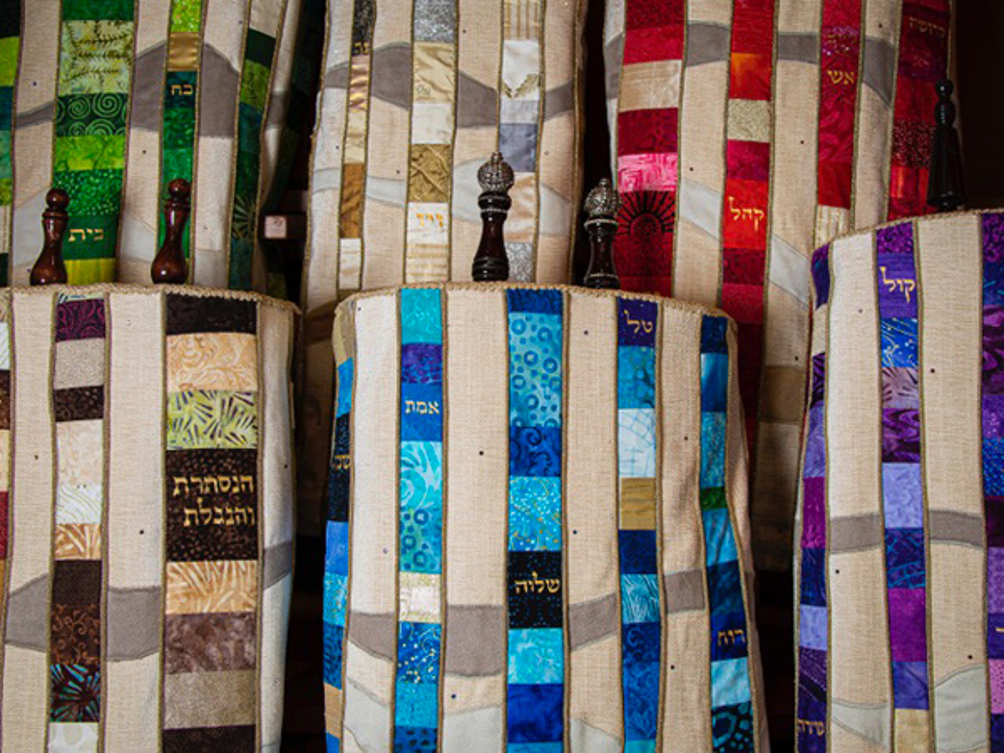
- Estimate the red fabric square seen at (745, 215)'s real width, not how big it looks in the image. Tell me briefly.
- Looks like 4 centimeters.
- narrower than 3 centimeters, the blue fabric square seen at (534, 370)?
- No.
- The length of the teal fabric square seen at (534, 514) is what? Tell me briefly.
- 6 centimeters.
